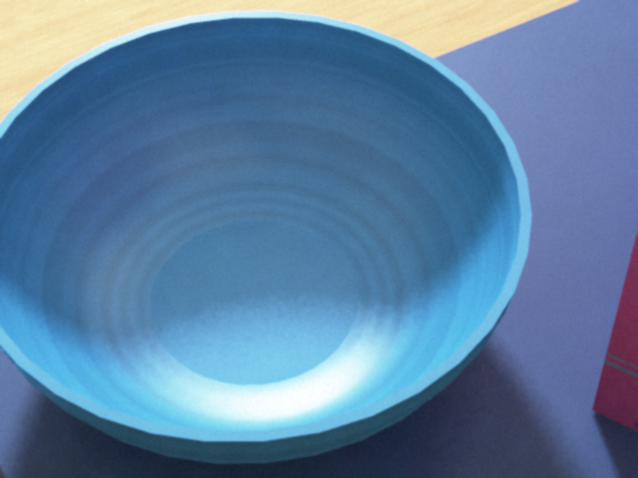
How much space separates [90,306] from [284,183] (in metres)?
0.078

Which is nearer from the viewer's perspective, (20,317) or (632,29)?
(20,317)

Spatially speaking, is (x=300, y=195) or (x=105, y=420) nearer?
(x=105, y=420)

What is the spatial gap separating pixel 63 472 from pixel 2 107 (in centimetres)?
123.2

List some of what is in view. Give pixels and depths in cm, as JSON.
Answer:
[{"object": "bowl", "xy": [253, 234], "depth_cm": 45.5}]

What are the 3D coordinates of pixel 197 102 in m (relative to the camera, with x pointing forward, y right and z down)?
(0.464, -0.040, -0.045)

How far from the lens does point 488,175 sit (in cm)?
42.6

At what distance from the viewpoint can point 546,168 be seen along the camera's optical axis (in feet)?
1.569

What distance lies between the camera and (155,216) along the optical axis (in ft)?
1.502

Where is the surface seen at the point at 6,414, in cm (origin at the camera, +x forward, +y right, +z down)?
(41.7, -9.2, 5.2)

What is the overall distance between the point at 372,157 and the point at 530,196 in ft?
0.183

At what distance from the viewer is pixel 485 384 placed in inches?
16.61

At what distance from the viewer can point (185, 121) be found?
464 mm

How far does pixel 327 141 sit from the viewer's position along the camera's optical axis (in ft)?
1.523

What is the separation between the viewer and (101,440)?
411 mm

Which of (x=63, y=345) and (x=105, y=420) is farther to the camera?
(x=63, y=345)

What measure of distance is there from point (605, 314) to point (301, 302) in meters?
0.095

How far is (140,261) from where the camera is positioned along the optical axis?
17.62 inches
